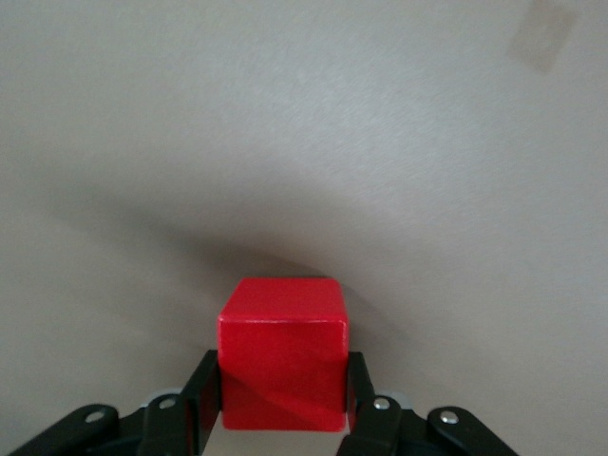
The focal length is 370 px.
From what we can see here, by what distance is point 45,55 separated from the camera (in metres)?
0.17

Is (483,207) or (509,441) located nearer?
(483,207)

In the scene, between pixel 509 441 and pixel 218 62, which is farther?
pixel 509 441

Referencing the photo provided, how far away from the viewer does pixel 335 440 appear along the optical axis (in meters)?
0.20

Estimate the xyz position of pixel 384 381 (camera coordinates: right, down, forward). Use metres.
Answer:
(0.041, 0.080, 0.196)

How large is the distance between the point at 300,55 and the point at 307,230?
0.268 ft

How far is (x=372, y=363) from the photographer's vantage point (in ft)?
0.64

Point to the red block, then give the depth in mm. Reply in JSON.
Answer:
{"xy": [282, 353], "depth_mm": 143}

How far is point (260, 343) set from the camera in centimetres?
14.2

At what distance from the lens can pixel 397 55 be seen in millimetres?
169

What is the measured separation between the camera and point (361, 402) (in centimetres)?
11.9

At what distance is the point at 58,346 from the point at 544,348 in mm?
257

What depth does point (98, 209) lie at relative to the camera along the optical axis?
18.0 centimetres

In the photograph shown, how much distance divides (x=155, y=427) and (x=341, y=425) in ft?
0.25

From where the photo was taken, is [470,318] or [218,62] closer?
[218,62]

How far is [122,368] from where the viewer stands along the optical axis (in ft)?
0.64

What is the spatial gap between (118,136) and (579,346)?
10.12 inches

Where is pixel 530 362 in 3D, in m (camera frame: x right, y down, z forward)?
(0.119, 0.069, 0.194)
